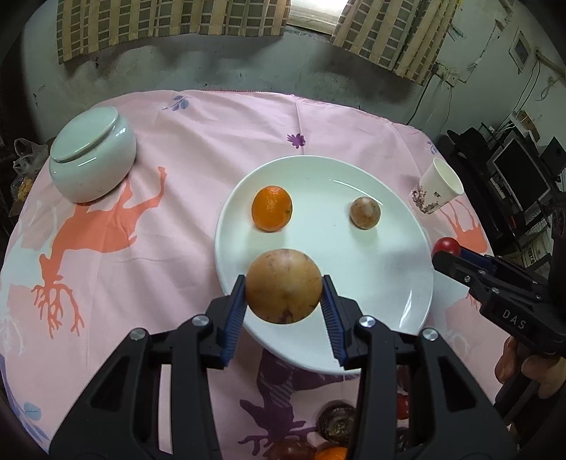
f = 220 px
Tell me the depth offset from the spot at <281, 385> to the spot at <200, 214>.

6.9 cm

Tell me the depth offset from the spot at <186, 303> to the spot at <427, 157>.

24.0 cm

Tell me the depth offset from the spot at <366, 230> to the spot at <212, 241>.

-5.3 cm

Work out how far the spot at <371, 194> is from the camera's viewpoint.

28.8 cm

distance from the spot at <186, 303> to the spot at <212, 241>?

6.8 cm

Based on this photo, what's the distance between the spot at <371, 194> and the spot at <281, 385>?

26.2 cm

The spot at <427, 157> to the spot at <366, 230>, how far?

32.7 cm

